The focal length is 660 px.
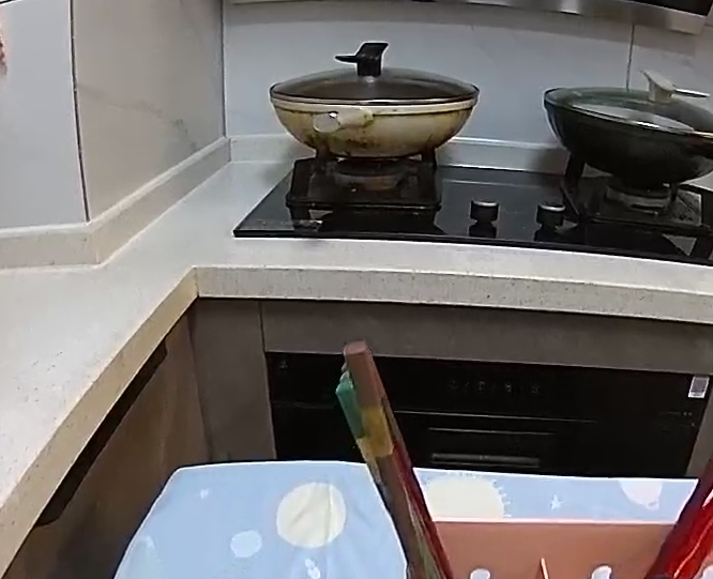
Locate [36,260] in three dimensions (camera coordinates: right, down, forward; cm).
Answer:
(-42.0, -5.3, 79.7)

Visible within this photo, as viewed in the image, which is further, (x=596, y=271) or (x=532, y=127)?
(x=532, y=127)

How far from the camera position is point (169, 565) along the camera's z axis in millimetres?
415

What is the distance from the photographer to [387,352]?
81.3 centimetres

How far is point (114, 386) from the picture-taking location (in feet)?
1.884

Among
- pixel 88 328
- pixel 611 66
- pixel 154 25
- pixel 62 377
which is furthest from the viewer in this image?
pixel 611 66

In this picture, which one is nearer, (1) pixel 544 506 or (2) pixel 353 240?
(1) pixel 544 506

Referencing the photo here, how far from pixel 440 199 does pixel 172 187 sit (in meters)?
0.421

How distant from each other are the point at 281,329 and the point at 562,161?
70.8cm

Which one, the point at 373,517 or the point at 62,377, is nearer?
the point at 373,517

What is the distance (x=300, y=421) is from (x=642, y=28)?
3.164ft

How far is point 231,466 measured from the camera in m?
0.497

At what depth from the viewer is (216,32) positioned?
47.36 inches

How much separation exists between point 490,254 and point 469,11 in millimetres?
606

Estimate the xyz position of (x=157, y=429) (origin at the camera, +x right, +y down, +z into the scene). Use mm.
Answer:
(-225, 149, 706)

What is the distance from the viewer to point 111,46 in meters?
0.798

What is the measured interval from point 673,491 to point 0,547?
0.495 meters

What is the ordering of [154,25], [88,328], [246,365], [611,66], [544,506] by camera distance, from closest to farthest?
[544,506], [88,328], [246,365], [154,25], [611,66]

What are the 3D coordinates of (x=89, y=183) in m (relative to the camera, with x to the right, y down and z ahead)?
(-0.338, -0.144, 0.783)

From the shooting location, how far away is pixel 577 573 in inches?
10.65

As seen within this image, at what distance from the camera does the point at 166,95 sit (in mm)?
1005

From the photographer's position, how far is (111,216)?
82.8cm

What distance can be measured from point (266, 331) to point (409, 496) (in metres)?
0.595
